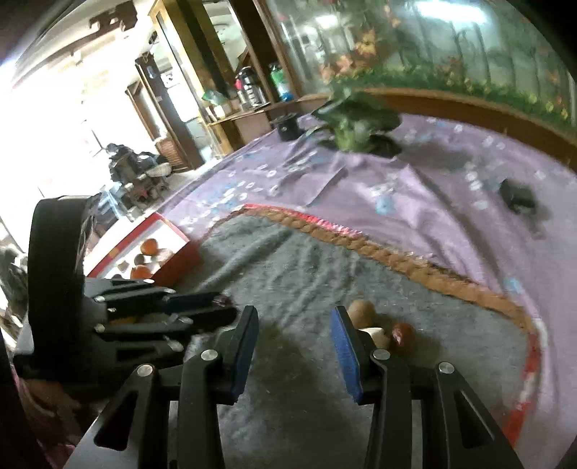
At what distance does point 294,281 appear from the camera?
0.657 ft

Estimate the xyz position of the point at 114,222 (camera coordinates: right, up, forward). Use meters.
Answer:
(-3.445, 0.666, 3.289)

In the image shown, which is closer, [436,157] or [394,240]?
[394,240]

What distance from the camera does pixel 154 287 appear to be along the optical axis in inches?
6.32

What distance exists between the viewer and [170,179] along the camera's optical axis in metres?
3.648

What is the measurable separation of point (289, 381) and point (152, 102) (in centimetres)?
423.1

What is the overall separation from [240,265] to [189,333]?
115 millimetres

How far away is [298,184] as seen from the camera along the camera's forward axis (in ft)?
1.081

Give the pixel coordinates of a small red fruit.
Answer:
(403, 331)

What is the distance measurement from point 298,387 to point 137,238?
1.478 ft

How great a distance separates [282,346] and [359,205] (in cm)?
17.7

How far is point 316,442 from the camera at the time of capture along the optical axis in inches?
4.18

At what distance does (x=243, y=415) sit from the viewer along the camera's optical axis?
5.14 inches

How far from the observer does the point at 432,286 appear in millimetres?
147

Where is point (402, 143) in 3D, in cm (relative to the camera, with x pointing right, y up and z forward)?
(20.3, 20.6, 33.2)

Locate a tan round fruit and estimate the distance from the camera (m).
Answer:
(362, 310), 0.142 m

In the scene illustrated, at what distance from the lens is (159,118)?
290.4 cm

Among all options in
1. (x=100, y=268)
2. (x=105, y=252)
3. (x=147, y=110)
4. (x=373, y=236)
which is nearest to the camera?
(x=373, y=236)

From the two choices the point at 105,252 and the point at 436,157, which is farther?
the point at 105,252
